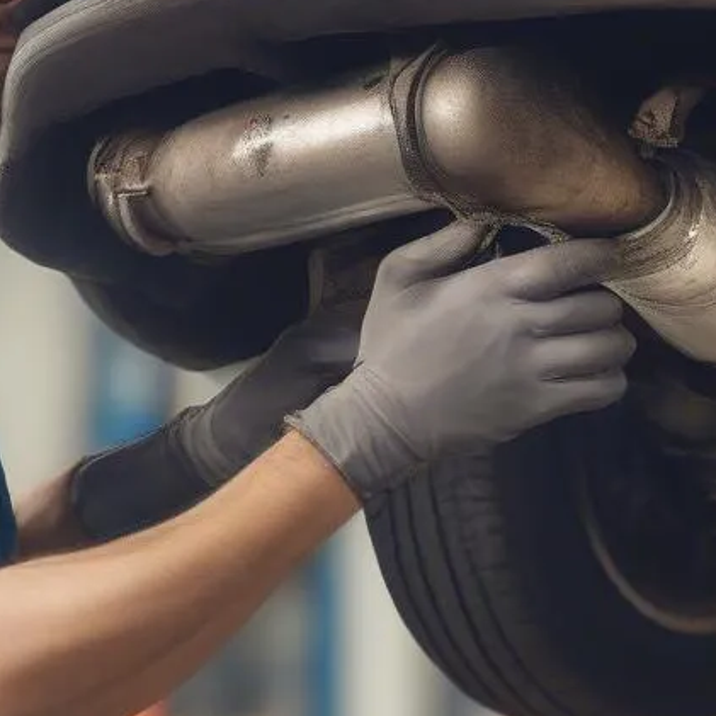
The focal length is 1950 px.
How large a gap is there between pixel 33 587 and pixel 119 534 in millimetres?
327

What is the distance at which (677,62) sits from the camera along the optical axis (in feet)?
2.38

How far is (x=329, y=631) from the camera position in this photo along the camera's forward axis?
2.76m

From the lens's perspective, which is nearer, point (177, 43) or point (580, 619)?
point (177, 43)

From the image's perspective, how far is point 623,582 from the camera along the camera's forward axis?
3.43ft

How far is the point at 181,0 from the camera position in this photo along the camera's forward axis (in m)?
0.70

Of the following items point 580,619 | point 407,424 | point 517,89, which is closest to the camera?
point 517,89

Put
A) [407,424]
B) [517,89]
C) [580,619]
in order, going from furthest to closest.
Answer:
[580,619] → [407,424] → [517,89]

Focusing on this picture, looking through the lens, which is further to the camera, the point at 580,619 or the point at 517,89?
the point at 580,619

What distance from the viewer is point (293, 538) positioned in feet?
2.63

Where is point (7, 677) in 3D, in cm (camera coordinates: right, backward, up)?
(-14, -77, -13)

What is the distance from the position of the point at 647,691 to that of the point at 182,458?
30cm

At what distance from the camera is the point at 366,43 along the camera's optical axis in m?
0.73

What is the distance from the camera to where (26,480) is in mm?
2934

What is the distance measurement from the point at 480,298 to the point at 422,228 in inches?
4.5

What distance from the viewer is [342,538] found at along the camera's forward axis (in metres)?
2.84

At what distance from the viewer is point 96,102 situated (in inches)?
30.1

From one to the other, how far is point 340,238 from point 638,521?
29 cm

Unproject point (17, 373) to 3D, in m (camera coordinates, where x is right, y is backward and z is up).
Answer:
(-0.50, -2.88, -0.02)

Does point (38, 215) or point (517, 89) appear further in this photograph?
point (38, 215)

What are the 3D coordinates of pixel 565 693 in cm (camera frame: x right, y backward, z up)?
(12, -109, -19)

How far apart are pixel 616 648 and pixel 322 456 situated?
336mm

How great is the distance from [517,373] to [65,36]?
22 cm
